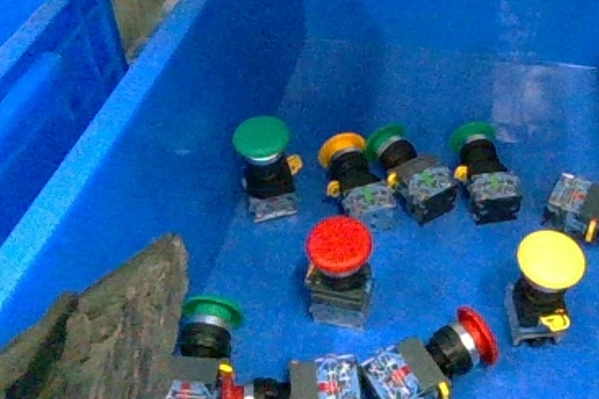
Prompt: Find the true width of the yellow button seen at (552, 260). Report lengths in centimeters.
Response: 4.1 cm

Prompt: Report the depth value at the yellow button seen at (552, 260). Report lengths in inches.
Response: 15.6 in

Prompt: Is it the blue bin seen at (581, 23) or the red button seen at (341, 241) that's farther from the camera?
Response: The blue bin

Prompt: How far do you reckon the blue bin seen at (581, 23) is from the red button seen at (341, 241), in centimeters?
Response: 35.3 cm

